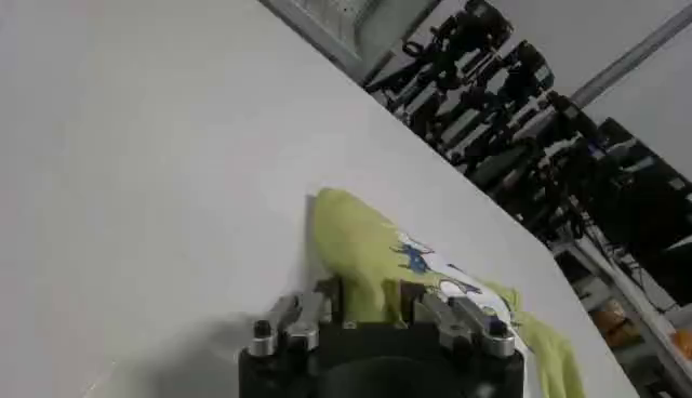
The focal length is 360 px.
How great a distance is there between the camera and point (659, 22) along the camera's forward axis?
4.997 feet

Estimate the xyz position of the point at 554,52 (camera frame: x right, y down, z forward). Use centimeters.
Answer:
(92.6, -67.7, 158.3)

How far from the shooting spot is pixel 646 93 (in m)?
1.642

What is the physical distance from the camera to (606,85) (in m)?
1.633

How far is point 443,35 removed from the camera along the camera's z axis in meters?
1.067

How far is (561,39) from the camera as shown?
61.12 inches

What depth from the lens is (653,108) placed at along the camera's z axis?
1.665 m

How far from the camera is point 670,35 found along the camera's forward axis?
1.528 meters

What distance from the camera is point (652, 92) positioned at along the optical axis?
1639mm

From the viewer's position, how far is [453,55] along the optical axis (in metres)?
1.040
